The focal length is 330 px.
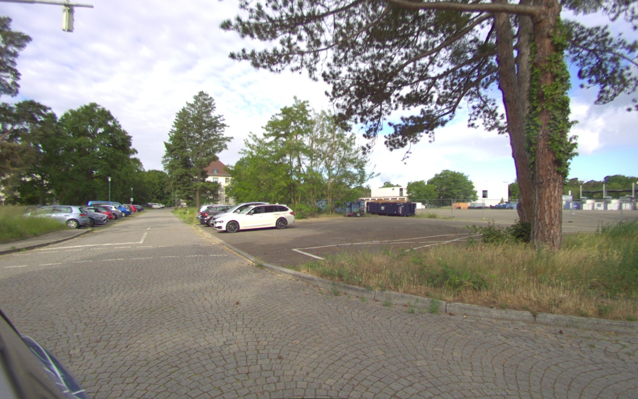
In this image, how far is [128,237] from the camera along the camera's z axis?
1706 centimetres

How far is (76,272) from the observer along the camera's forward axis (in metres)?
7.82

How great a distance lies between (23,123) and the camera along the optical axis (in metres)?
56.1

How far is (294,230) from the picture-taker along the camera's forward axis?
64.3 feet

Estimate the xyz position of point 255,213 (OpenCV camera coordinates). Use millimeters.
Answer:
(-3512, 889, 19729)

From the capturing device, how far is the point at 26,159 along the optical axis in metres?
56.3

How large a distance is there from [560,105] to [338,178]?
903 inches

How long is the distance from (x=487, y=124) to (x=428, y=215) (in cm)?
2252

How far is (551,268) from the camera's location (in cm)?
612

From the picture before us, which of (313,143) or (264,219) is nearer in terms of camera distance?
(264,219)

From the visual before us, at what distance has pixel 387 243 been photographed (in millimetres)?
12528

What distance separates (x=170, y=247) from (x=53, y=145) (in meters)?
73.9

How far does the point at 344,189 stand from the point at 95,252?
73.6 feet

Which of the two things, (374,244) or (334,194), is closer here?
(374,244)

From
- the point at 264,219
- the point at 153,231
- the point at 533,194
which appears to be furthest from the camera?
the point at 153,231

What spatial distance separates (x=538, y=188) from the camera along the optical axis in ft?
27.5

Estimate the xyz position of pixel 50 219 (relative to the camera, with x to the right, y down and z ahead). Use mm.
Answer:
(-14217, 1131, 17848)

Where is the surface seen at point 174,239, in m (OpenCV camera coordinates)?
(-6.85, 1.95, 16.30)

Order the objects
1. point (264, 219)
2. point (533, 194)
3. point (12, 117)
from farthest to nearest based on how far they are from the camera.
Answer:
point (12, 117) → point (264, 219) → point (533, 194)

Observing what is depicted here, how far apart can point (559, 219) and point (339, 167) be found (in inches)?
886

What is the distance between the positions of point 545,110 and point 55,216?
945 inches

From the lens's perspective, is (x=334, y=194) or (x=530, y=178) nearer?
(x=530, y=178)

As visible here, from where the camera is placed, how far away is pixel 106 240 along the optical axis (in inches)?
619
